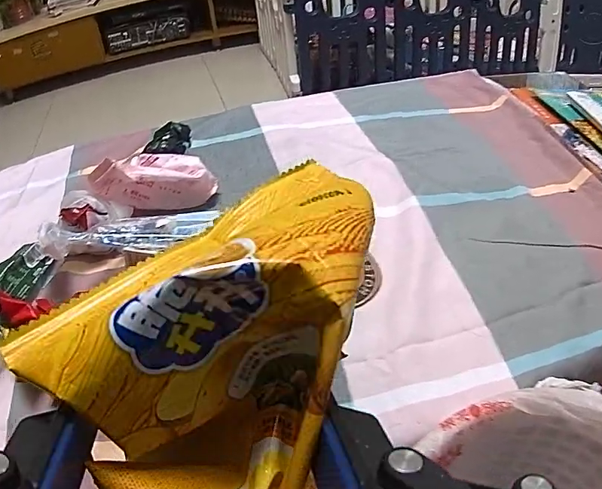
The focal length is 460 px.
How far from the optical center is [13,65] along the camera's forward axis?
1.904m

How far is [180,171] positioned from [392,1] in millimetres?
1394

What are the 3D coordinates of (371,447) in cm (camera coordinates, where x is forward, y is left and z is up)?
(8.5, -1.5, -3.9)

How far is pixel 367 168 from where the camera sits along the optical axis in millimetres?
541

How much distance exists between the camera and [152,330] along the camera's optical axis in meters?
0.091

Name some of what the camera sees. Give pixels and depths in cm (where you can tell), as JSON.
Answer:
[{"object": "clear wrapper", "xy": [133, 228]}, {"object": "pink packet", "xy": [156, 179], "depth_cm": 45.7}, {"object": "crumpled yellow snack bag", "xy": [209, 341], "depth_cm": 9.7}, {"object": "striped tablecloth", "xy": [472, 221], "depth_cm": 46.7}]

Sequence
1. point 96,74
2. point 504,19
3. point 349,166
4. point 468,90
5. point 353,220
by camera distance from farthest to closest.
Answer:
point 96,74
point 504,19
point 468,90
point 349,166
point 353,220

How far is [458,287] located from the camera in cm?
40.1

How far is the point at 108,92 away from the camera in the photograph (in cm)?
199.3

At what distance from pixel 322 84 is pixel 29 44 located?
147.5cm

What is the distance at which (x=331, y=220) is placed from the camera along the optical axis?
114mm

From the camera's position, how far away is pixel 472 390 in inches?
12.75

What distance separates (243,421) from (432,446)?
22.3cm

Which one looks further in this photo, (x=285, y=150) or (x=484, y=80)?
(x=484, y=80)

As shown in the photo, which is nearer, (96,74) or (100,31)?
(100,31)

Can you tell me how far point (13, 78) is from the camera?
1.951m

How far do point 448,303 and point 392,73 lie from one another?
1.510 m

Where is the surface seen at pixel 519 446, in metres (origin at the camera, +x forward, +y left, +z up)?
(0.323, -0.186, -0.158)
